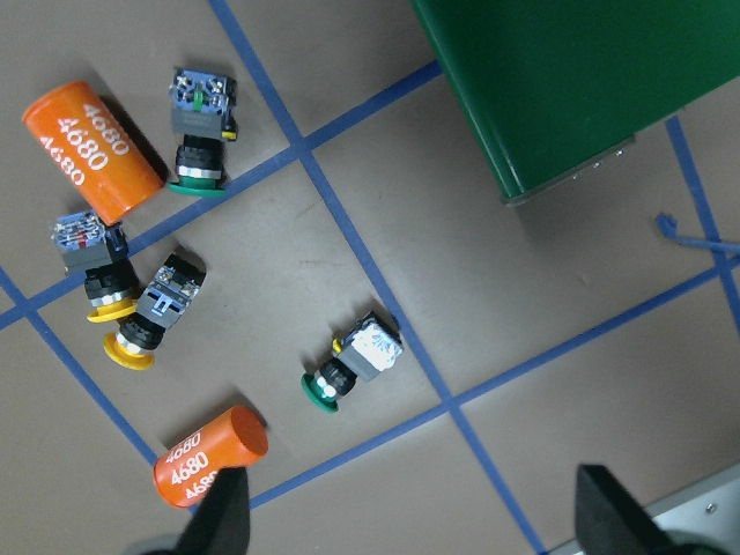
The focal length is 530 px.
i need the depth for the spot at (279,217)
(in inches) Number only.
15.3
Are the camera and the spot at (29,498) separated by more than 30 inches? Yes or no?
No
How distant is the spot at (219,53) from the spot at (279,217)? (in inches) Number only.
4.6
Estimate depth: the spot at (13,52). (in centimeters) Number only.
34.7
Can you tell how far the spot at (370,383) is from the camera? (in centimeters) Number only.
43.6
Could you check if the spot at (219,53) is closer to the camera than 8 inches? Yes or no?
No
